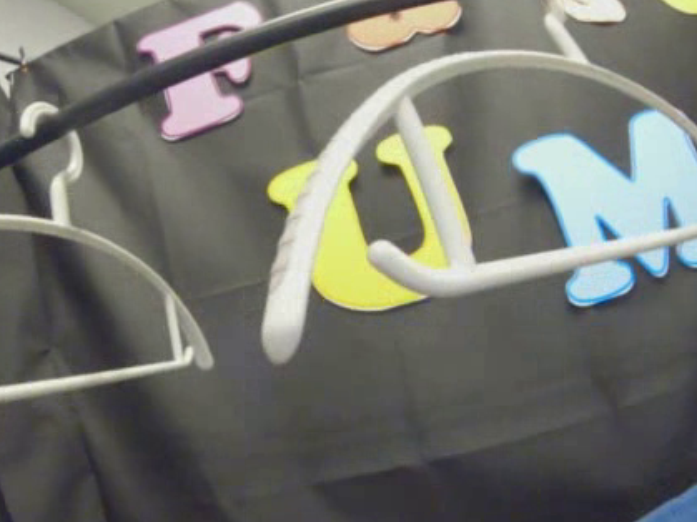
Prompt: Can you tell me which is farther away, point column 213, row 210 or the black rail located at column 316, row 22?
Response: point column 213, row 210

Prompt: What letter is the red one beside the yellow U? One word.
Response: Blue

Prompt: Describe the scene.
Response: White plastic hangers hang from a dark rail in front of a wrinkled black cloth backdrop. Colorful cut-out letters are attached to the cloth. A bit of something blue shows in the bottom right corner.

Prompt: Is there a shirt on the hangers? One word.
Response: No

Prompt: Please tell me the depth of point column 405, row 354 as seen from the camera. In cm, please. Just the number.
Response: 74.7

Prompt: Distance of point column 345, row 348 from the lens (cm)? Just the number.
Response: 76.6

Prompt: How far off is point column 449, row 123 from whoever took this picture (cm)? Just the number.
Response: 85.5

